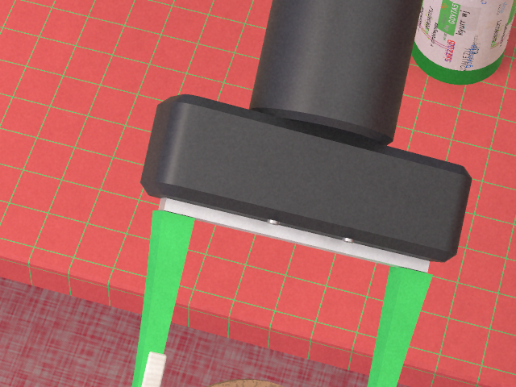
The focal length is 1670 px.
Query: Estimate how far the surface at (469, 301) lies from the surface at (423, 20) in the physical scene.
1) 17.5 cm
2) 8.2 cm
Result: 1)
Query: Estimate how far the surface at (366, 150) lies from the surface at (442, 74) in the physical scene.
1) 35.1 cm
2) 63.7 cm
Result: 1)
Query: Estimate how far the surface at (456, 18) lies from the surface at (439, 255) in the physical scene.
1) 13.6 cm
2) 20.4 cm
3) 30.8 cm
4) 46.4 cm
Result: 3)
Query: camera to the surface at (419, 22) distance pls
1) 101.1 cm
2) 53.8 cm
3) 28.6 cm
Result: 1)
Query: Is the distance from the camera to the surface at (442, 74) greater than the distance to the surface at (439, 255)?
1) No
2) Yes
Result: 2)
